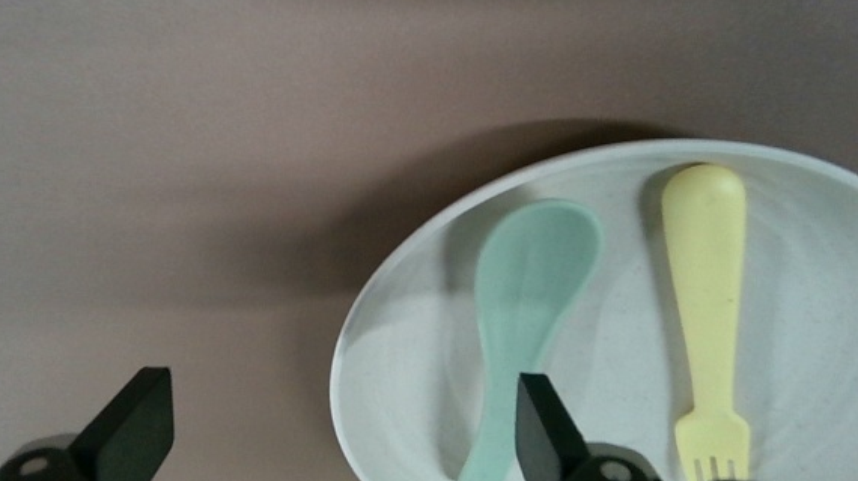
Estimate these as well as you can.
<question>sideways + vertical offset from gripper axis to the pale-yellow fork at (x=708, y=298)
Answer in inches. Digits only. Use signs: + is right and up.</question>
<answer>4.6, 0.9</answer>
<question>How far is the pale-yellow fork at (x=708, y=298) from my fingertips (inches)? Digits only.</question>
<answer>4.8</answer>
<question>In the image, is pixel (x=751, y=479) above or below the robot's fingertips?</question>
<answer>below</answer>
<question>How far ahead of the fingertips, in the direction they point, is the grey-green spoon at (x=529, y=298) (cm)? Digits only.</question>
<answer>2.8</answer>
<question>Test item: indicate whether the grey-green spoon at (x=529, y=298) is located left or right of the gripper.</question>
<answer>right</answer>
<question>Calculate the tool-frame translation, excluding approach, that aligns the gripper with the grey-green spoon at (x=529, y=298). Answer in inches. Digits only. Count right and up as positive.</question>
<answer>2.3, 0.9</answer>
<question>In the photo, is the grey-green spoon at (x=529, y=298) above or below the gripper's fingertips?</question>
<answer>above</answer>
